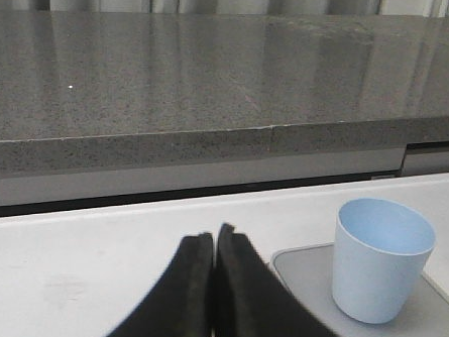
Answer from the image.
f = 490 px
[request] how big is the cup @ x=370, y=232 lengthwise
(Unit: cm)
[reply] about 9.9 cm
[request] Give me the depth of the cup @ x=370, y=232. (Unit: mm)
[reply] about 414 mm
